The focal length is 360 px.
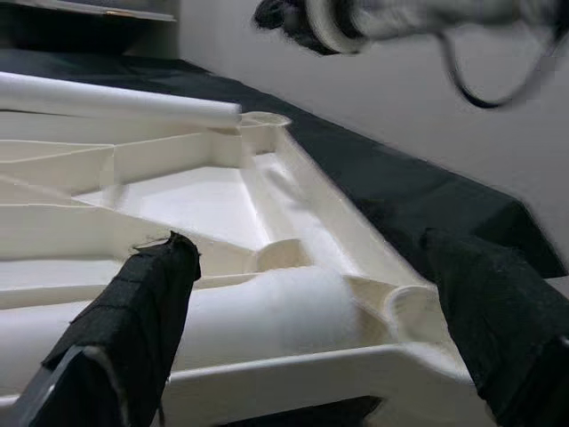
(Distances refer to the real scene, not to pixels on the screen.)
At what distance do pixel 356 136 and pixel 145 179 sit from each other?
39.0 centimetres

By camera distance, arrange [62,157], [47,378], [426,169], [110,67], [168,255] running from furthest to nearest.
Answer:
[110,67], [426,169], [62,157], [168,255], [47,378]

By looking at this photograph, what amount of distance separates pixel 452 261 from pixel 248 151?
0.343 metres

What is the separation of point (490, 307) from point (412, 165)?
0.498m

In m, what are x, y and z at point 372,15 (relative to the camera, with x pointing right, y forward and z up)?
(0.065, 0.266, 0.143)

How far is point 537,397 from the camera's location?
63 mm

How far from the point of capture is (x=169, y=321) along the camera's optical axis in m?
0.081

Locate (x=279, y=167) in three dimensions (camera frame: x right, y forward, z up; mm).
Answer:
(-5, 405, 47)

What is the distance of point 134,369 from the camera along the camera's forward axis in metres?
0.067

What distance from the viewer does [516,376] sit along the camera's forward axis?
0.065 meters

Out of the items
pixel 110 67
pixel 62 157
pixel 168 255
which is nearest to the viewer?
pixel 168 255

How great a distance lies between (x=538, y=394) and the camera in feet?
0.207

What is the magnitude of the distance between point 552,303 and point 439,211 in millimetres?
380

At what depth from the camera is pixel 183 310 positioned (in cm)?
9.2

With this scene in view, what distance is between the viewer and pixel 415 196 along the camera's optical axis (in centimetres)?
44.5

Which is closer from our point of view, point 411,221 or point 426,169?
point 411,221

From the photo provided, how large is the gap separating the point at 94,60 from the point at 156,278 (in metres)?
0.961

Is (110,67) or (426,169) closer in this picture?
(426,169)

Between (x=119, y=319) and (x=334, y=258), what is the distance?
21.1 cm

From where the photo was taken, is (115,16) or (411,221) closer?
(411,221)

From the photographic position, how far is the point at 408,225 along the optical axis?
0.368 m

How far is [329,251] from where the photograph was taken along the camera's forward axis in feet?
0.890

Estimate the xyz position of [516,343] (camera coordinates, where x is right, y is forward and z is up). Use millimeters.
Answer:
(43, 67, -25)
